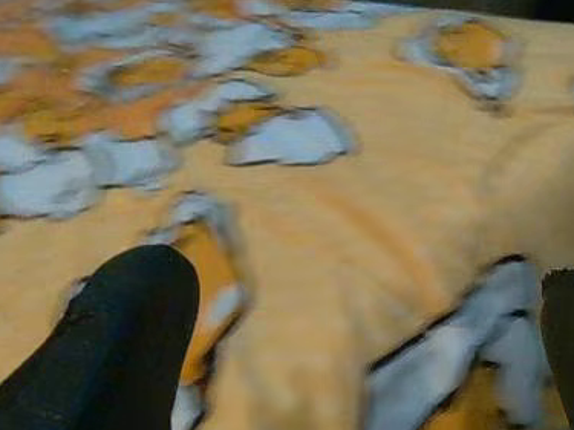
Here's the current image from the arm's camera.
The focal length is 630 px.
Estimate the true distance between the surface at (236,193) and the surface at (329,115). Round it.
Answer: 16 cm
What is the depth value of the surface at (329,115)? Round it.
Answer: 64 cm
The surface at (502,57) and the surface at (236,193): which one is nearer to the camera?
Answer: The surface at (236,193)
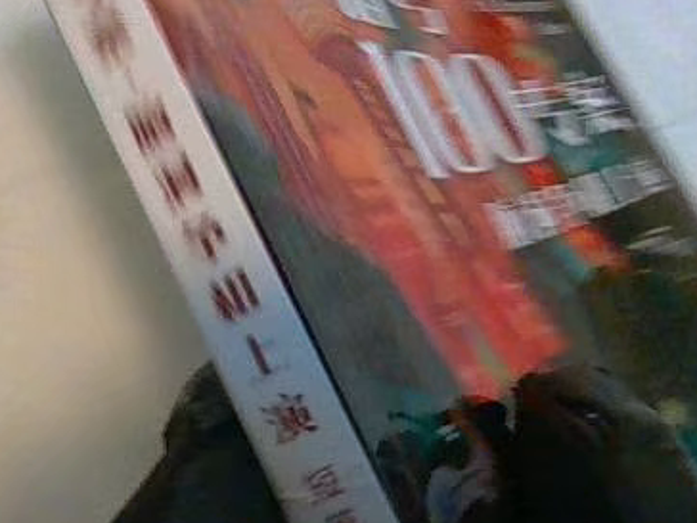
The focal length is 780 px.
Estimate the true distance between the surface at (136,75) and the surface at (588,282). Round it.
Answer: 9 cm
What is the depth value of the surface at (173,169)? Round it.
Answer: 7 cm
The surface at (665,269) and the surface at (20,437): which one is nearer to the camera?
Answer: The surface at (20,437)
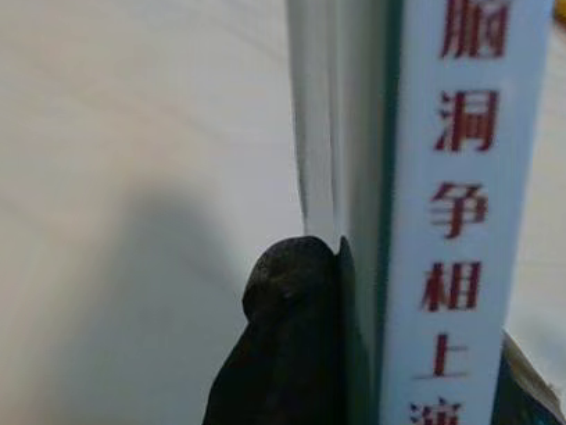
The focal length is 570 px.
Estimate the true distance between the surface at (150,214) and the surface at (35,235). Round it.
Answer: 6 cm
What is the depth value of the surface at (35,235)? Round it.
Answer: 28 cm
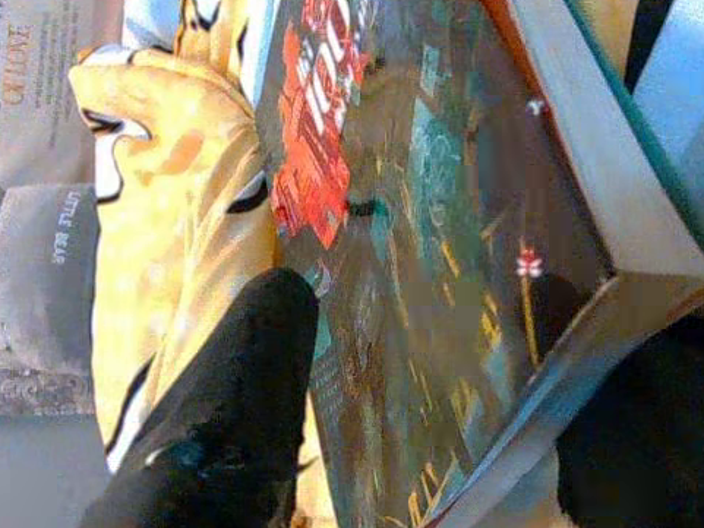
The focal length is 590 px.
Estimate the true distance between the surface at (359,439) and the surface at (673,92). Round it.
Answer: 10 cm
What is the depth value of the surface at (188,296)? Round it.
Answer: 25 cm
